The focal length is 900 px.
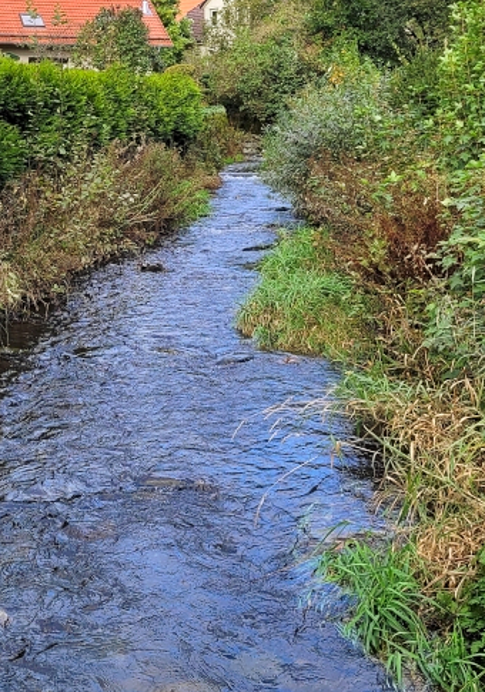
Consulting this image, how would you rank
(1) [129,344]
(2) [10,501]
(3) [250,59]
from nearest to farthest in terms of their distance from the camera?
(2) [10,501], (1) [129,344], (3) [250,59]

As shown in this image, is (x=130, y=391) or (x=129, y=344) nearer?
(x=130, y=391)

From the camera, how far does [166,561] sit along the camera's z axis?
16.9ft

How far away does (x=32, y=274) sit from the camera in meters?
10.1

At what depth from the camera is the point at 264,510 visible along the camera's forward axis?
5.81m

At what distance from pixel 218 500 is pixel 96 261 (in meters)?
7.68

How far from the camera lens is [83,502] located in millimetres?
5754

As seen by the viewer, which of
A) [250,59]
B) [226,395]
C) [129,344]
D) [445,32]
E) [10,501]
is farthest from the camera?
[250,59]

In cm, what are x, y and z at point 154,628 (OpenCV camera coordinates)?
(-45, 143, 451)

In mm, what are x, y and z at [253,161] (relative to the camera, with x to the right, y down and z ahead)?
(286, -5539, 27375)

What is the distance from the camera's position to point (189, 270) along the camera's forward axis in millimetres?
12948

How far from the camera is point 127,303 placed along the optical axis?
36.1 feet

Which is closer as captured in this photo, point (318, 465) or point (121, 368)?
point (318, 465)

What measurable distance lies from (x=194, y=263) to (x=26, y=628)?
370 inches

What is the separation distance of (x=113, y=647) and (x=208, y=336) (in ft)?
17.9

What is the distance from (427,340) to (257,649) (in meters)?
2.44

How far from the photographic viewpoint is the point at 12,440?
6701 millimetres

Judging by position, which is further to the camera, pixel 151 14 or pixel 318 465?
pixel 151 14

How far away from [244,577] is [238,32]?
3426 cm

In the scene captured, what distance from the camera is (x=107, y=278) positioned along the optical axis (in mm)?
12367

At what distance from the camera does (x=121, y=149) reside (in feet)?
51.9

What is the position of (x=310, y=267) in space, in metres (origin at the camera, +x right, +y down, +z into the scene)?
(0.79, -0.93, 10.91)

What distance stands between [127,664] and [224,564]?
1.06 m
